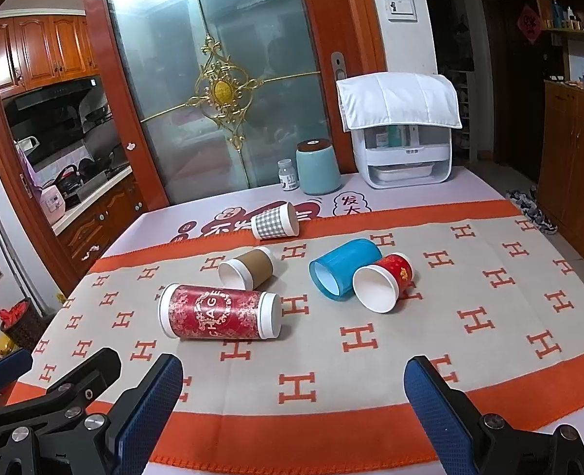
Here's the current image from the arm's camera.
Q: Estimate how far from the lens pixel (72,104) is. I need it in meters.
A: 1.94
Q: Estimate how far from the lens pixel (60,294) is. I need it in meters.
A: 1.31
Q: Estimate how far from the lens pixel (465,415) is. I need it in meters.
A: 0.07
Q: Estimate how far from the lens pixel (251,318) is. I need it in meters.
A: 0.39
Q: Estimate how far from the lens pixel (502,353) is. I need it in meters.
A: 0.30
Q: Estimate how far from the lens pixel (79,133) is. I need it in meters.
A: 2.11
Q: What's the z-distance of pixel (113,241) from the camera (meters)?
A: 1.81
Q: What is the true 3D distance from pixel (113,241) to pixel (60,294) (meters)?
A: 0.58
